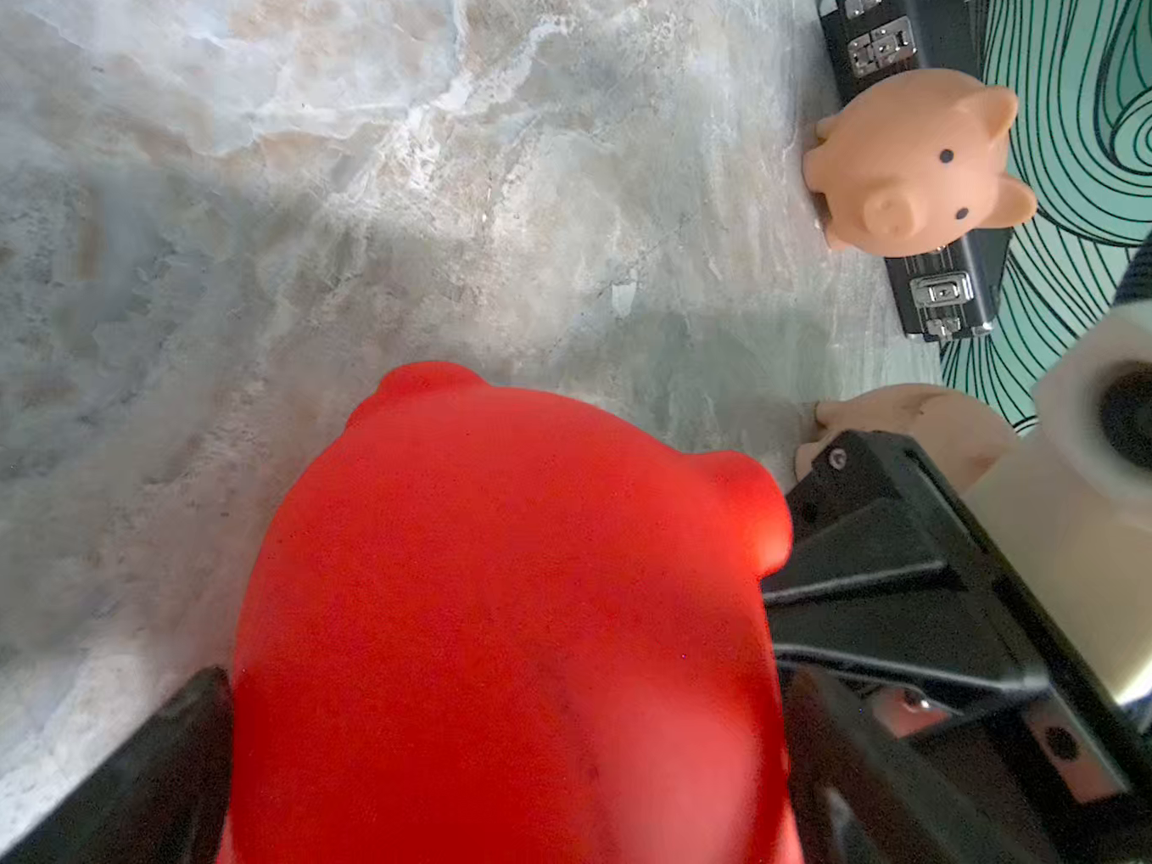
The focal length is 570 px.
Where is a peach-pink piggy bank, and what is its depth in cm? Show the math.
Location: (905, 169)
Endpoints: (892, 76), (943, 245)
Span in pixels = √((943 - 892)² + (245 - 76)²) = 177 px
Physical span ≈ 10.5 cm
Distance = focal length × physical span / span in pixels = 570 × 10.5 / 177 = 33.8 cm
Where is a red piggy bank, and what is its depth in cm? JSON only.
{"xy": [509, 681], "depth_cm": 8.1}
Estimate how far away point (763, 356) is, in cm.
33.1
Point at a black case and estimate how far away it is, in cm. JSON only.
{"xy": [894, 17], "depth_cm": 42.0}
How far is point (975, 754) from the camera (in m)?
0.14
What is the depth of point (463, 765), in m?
0.08
